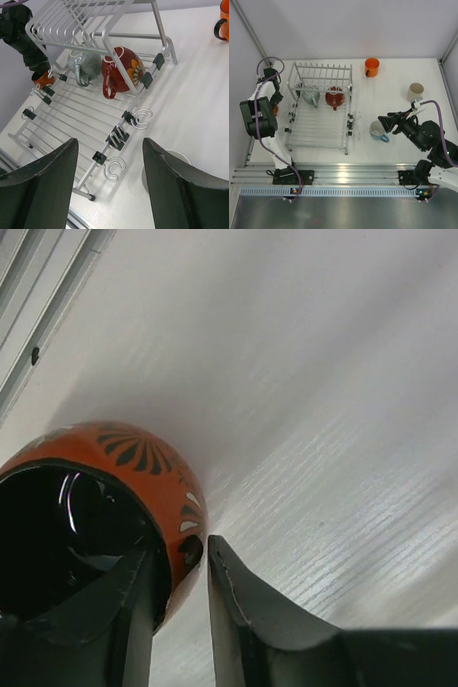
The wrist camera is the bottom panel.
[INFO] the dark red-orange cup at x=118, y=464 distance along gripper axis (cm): 0.6
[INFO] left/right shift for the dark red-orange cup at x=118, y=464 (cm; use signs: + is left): +1.9
